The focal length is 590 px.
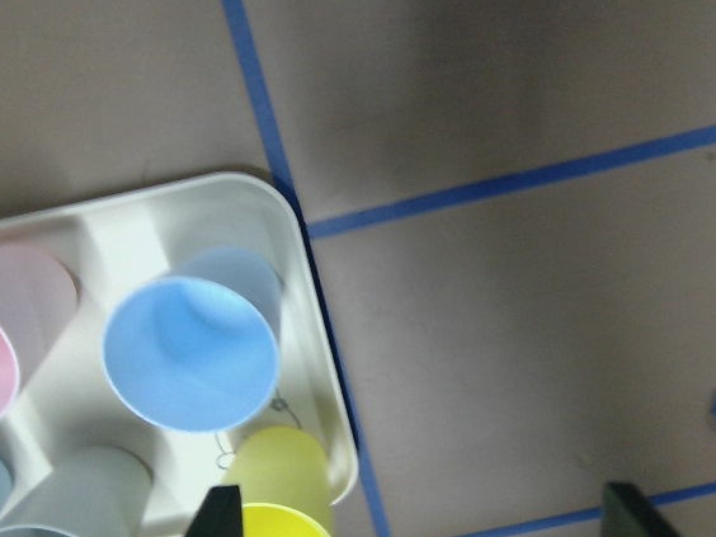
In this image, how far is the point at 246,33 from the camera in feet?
0.96

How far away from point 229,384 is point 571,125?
0.732 ft

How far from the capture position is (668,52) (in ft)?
0.96

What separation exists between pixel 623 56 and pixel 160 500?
376mm

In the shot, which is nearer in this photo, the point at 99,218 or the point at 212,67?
the point at 212,67

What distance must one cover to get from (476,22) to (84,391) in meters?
0.30

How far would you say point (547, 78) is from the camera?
29.7 centimetres

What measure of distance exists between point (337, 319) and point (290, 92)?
0.422ft

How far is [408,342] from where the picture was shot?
0.35 m

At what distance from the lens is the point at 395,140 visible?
12.15 inches

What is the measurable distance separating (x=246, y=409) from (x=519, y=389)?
172mm

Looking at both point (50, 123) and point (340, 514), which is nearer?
point (50, 123)

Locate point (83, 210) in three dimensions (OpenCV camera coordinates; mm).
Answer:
(-146, -31, 318)

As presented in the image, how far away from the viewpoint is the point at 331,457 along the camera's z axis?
0.37 meters

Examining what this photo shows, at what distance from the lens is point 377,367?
35.4cm

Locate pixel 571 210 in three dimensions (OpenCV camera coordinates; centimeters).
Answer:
(11.8, -3.2, 32.0)

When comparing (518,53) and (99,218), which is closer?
(518,53)

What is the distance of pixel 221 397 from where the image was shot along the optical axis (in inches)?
11.63

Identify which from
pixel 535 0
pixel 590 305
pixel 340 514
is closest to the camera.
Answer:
pixel 535 0

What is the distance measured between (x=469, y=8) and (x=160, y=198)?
0.18 meters

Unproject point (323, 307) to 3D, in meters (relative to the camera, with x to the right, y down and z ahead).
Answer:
(-0.020, 0.023, 0.341)

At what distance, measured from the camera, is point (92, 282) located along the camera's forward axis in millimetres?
334

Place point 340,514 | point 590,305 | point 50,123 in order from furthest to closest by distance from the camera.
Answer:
point 340,514
point 590,305
point 50,123
